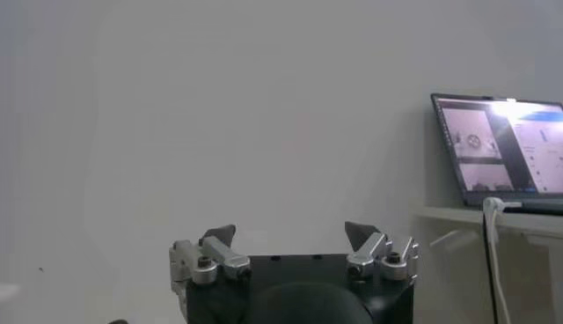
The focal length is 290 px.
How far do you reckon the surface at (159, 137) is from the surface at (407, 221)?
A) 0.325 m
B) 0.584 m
B
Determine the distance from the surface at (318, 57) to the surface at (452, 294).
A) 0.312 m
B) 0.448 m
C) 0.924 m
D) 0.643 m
D
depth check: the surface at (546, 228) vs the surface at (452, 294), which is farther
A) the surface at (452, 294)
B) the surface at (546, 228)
A
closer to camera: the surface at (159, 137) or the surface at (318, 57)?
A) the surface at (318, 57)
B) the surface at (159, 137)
B
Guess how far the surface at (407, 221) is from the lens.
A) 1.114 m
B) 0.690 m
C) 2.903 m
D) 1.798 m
B
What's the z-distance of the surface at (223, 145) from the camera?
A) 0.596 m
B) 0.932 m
A
